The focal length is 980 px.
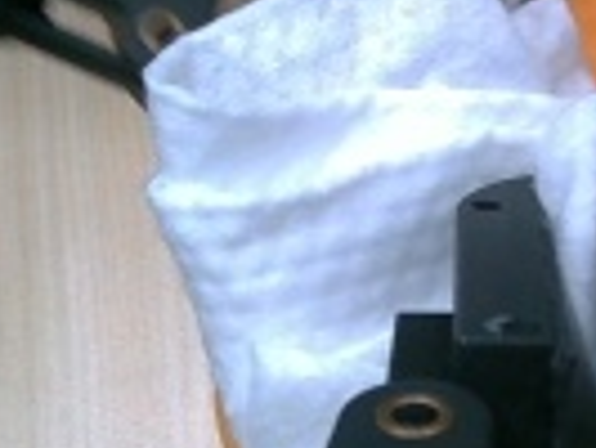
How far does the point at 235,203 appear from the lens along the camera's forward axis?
9.5 cm

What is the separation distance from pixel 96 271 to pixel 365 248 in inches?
5.59

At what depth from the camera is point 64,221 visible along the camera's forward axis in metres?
0.237

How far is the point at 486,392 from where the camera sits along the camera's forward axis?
71 mm

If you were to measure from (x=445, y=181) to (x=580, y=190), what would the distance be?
0.043 ft

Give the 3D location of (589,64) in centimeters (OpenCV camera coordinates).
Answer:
(3.2, -1.7, 10.2)

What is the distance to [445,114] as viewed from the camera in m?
0.096

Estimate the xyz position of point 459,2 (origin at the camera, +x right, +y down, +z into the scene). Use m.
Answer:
(0.017, -0.023, 0.099)

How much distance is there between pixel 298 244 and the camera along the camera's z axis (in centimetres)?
9.6

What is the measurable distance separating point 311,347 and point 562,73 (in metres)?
0.040

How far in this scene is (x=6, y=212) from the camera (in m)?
0.241

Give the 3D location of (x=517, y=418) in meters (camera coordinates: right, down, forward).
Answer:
(0.016, 0.014, 0.071)

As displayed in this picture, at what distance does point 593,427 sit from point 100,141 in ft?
0.610

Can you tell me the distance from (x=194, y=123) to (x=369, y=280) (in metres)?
0.023

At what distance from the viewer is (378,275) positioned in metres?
0.095

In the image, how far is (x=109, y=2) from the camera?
119 mm

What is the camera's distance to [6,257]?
23.4cm
